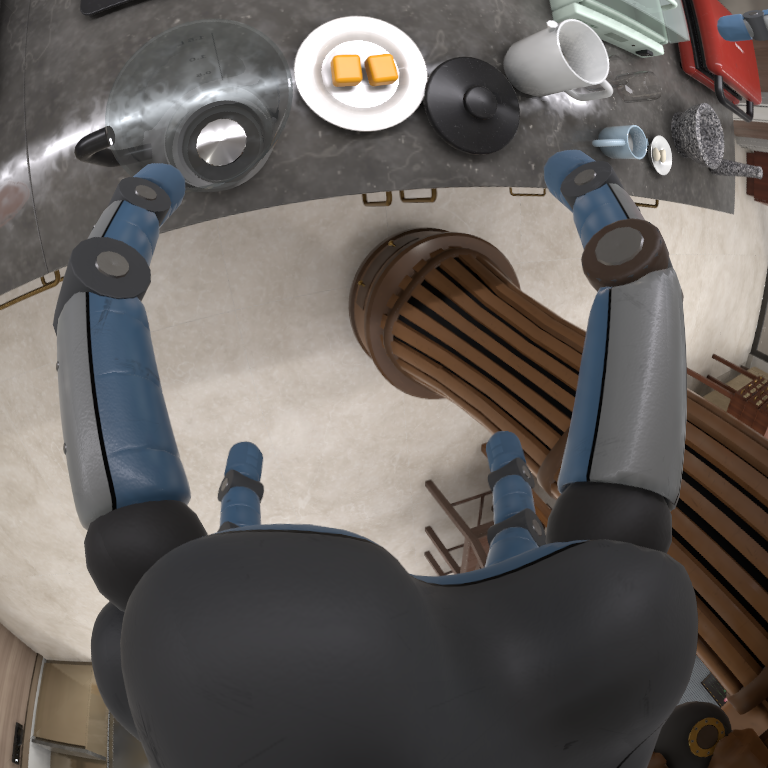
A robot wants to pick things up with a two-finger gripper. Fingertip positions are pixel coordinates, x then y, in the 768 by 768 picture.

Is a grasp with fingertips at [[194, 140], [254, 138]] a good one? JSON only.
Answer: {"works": true}

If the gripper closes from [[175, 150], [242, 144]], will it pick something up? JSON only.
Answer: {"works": false, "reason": "finger_hits_object"}

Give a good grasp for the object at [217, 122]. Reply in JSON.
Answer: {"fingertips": [[194, 162], [252, 127]]}

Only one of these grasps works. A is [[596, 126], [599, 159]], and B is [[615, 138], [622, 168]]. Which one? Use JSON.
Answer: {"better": "A", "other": "finger_hits_object"}

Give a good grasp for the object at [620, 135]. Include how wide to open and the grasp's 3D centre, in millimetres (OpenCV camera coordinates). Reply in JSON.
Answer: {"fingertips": [[598, 129], [626, 163]], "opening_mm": 88, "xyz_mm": [378, -391, 462]}

